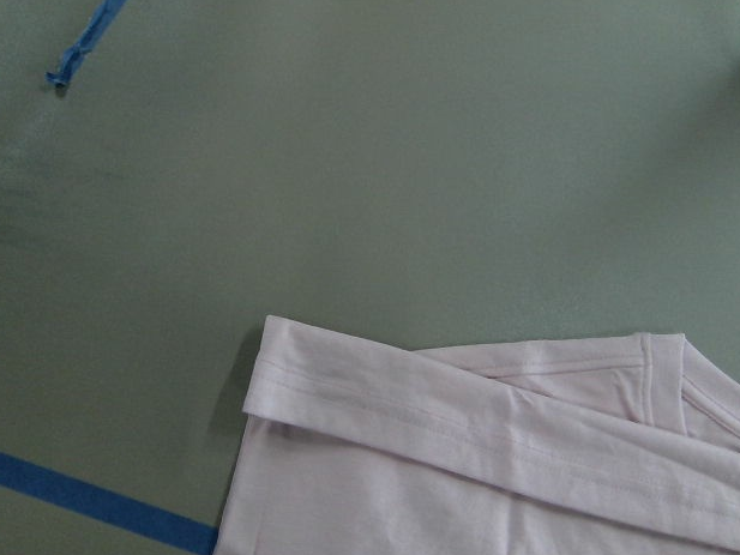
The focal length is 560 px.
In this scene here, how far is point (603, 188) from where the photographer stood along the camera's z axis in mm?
292

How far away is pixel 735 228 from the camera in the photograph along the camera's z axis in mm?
303

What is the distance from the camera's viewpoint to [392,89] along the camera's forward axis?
11.15 inches

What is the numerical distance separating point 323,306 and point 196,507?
90 millimetres

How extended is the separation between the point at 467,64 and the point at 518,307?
0.447 ft

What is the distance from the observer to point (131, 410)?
20.8 cm

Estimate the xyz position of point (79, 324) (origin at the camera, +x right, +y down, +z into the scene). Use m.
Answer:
(-0.111, 0.018, 0.214)

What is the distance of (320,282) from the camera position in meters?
0.240

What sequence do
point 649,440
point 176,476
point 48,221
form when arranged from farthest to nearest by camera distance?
point 649,440 → point 48,221 → point 176,476

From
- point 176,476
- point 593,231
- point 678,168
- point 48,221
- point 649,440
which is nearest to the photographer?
point 176,476

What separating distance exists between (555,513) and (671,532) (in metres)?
0.054

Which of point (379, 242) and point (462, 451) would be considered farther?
point (379, 242)

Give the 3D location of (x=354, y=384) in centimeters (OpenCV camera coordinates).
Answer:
(-0.6, 4.3, 22.6)

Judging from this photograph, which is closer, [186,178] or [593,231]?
[186,178]

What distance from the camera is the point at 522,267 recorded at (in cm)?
26.5

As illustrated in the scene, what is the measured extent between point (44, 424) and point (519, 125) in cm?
25.4

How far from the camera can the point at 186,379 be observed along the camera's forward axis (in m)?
0.216

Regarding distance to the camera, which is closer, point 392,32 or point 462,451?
point 462,451

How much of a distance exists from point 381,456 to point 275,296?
0.078 m

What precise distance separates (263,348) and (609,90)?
24.2 centimetres

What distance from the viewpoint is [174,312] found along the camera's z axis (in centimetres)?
22.3

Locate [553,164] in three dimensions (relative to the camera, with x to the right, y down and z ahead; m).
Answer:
(0.095, -0.059, 0.290)

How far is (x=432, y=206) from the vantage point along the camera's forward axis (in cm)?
26.5
